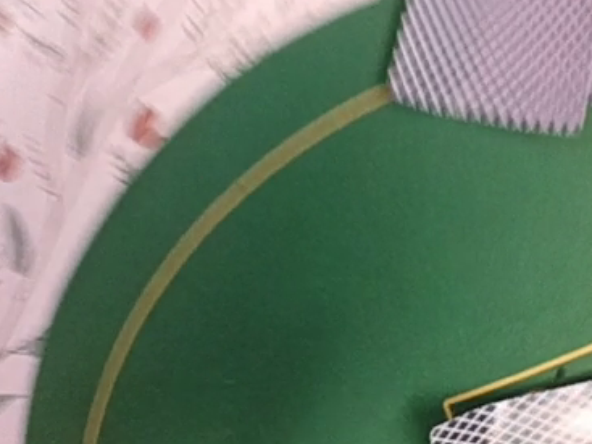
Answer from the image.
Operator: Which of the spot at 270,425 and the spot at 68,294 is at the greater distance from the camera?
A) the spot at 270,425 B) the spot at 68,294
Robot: B
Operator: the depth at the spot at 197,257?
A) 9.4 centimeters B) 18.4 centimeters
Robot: B
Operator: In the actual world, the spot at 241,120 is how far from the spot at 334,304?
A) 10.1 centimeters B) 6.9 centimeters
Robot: B
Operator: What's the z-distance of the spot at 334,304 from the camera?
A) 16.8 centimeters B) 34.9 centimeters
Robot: A
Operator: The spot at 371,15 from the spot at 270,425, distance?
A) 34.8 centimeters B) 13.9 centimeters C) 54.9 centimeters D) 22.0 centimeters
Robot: B
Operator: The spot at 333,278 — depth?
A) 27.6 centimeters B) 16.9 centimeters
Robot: B
